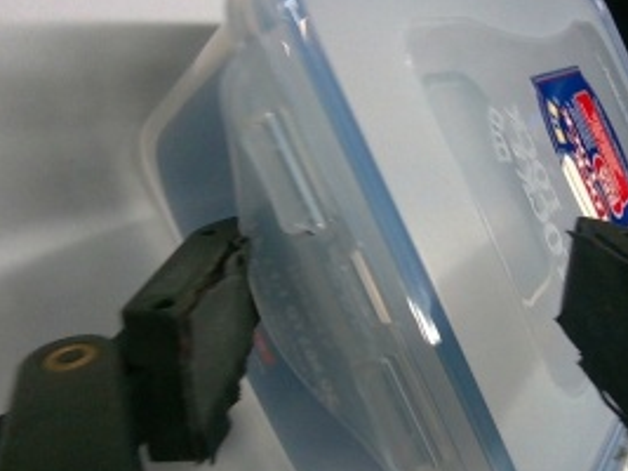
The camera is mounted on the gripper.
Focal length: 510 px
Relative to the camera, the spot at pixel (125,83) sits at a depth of 14.5 centimetres.
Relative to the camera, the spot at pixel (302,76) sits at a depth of 9.1 centimetres.
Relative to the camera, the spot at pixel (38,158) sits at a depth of 12.4 centimetres.
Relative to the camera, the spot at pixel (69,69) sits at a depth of 13.6 centimetres.
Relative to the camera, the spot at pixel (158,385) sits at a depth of 7.1 centimetres.
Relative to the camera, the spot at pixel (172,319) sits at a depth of 6.8 centimetres.
